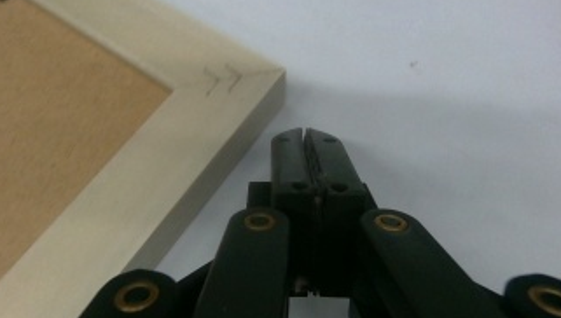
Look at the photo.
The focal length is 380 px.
**Question:** How much distance separates the camera from the spot at pixel <168, 126> in cm?
**Answer:** 10.5

**Question:** Please compute the straight-line distance between the spot at pixel <182, 130> and the spot at pixel <231, 248>. (in cm)
**Answer:** 5.0

**Question:** In this image, which is closer: the spot at pixel <523, 254> or the spot at pixel <231, 248>?
**Answer:** spot at pixel <231, 248>

**Question:** If I drew a straight line from the spot at pixel <357, 18> to the spot at pixel <404, 311>, how long would it be in cm?
**Answer:** 11.6

**Question:** Hey, which is nearer the camera, the spot at pixel <182, 130> or the spot at pixel <357, 18>?
**Answer:** spot at pixel <182, 130>

